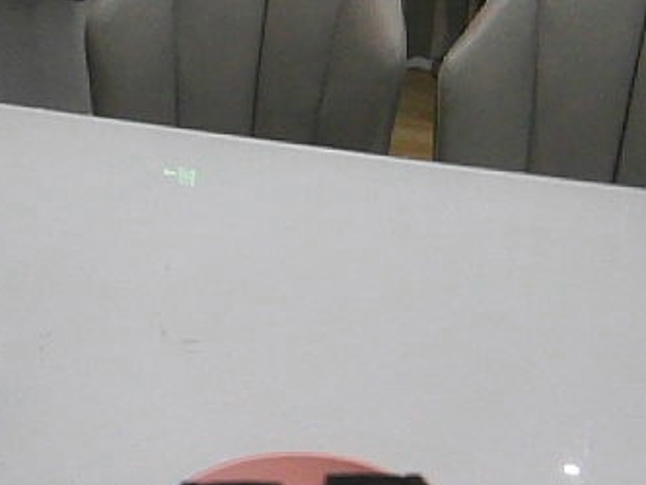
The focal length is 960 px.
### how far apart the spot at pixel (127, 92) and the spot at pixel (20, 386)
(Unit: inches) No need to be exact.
That's roughly 37 in.

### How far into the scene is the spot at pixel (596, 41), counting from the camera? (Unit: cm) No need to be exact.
129 cm or so.

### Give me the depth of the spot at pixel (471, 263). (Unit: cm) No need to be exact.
I'd say 74 cm.

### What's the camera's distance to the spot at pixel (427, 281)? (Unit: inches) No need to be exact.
The depth is 28 in.

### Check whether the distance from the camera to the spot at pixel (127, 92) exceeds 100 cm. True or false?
true

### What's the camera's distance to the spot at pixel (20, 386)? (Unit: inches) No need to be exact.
I'd estimate 22 in.

